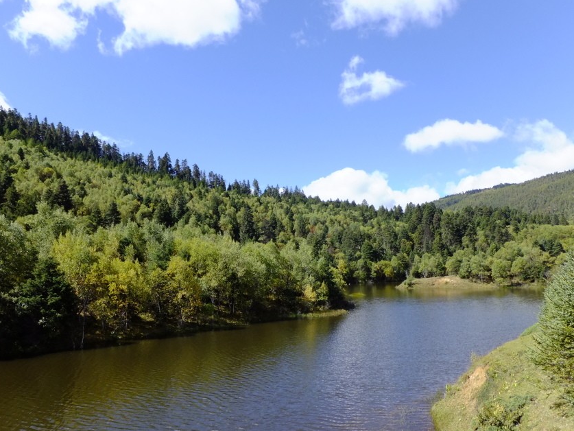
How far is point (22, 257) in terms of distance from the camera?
57787 mm

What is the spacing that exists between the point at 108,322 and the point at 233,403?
37.0 metres

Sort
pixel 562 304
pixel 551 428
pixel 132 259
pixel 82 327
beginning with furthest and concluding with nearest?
pixel 132 259 > pixel 82 327 > pixel 562 304 > pixel 551 428

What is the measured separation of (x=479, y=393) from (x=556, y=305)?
9.54 meters

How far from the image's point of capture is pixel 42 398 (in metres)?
36.2

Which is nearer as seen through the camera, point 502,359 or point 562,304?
point 562,304

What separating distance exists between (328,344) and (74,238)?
49.6m

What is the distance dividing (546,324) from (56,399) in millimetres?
41675

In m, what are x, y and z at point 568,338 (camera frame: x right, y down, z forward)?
(15.98, 6.97, 20.46)

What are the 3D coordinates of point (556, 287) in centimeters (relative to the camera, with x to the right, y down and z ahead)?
(1902, 510, 2568)

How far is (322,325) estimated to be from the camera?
76.7 m

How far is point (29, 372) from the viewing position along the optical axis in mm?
44774

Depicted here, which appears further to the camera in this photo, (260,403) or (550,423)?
(260,403)

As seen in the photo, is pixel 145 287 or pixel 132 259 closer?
pixel 145 287

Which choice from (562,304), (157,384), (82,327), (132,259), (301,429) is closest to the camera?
(562,304)

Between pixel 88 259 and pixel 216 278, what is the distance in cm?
2378

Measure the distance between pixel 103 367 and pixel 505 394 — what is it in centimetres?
4430

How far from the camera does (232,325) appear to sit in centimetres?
7626

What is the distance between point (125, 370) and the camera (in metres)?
45.4

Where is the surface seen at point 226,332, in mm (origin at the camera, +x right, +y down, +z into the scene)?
(-11228, 21986, 70088)

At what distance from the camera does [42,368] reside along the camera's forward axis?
46.3m

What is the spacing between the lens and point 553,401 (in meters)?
20.5

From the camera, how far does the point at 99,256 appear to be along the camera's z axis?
217ft
